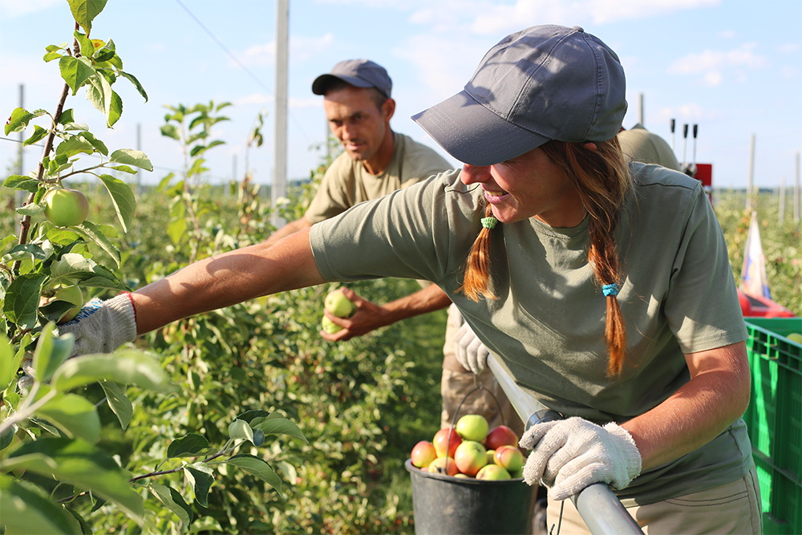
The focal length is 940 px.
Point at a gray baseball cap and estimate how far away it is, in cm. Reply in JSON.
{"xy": [532, 96], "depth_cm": 114.7}
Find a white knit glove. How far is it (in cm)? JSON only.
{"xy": [579, 456], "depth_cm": 104.0}
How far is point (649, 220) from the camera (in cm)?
123.1
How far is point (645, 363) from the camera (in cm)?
128.1
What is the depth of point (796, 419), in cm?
156.0
